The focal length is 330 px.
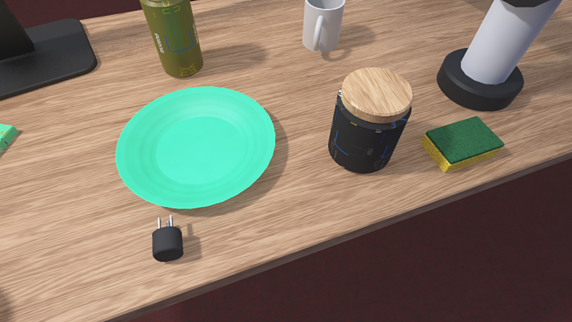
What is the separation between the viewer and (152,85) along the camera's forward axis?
521 millimetres

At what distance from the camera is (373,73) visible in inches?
14.88

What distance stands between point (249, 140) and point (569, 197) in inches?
59.36

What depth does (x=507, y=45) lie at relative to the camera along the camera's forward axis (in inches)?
17.08

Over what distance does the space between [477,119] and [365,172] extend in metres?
0.18

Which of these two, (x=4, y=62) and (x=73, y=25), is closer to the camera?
(x=4, y=62)

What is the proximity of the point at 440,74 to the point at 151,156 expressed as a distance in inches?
17.69

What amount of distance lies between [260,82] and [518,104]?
40.4cm

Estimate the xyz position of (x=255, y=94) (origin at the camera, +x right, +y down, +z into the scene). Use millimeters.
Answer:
(-47, -103, 512)

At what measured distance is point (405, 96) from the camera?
356 millimetres

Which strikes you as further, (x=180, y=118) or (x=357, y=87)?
(x=180, y=118)

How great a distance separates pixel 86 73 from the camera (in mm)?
531

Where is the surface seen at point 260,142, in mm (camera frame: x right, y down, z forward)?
(-34, -25, 438)

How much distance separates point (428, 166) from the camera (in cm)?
43.8

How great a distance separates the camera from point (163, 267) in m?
0.35

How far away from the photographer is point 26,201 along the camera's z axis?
1.298 ft

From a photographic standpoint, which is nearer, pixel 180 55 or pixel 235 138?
pixel 235 138
